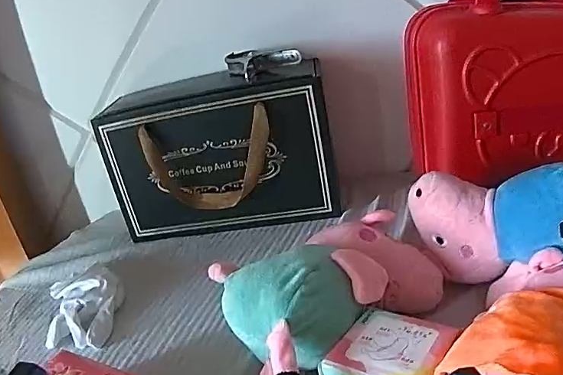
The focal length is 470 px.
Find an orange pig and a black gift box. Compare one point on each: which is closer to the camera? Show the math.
Orange pig: pixel (543, 351), depth ≈ 21.6 cm
Black gift box: pixel (221, 160), depth ≈ 55.3 cm
Compare the depths: 21.6 < 55.3
Answer: orange pig
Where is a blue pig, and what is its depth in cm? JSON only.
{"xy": [512, 225], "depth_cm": 33.7}
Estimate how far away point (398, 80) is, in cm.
58.2
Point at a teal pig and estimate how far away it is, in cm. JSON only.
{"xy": [306, 298], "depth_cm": 33.7}
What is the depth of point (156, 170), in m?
0.56
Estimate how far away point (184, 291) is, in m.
0.51
